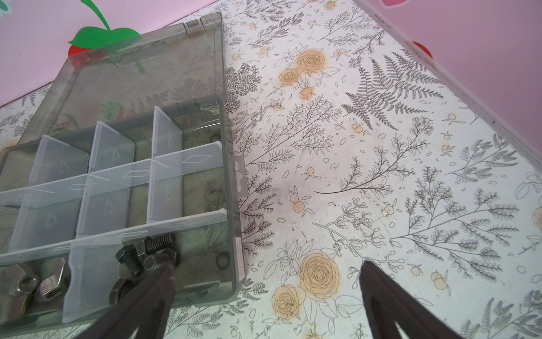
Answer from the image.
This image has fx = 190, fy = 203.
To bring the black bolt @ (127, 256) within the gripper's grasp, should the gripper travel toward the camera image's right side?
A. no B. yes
A

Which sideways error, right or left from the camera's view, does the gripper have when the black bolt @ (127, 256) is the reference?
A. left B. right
B

